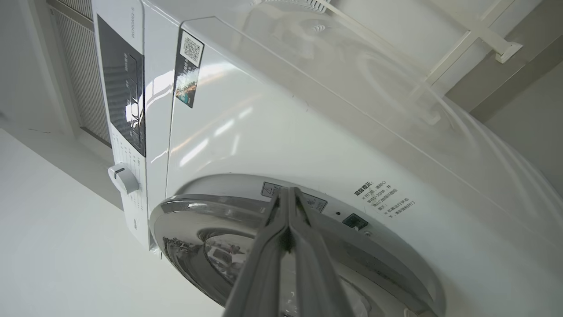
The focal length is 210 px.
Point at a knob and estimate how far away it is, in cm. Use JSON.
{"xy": [122, 178], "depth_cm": 32.7}
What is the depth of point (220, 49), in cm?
16.6
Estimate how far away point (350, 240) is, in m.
0.169
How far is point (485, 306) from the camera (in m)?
0.200
